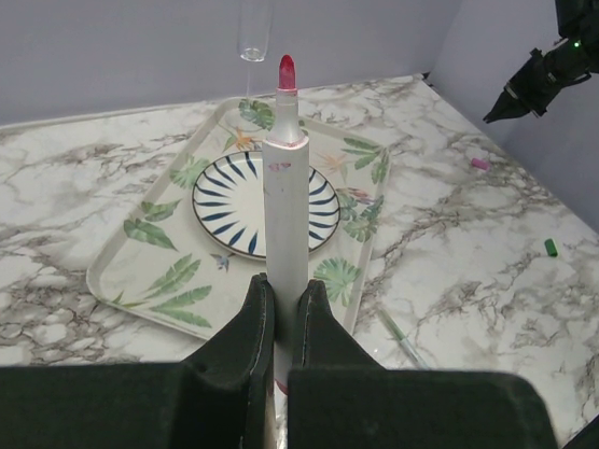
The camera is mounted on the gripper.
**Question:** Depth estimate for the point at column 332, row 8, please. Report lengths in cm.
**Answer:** 74.7 cm

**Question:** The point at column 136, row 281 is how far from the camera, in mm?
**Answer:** 487 mm

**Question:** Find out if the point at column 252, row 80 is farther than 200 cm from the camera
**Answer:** no

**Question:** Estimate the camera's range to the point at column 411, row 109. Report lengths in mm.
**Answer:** 867 mm

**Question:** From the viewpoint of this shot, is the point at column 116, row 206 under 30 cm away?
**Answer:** no

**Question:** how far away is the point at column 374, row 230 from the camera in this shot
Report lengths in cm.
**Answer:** 61.0 cm

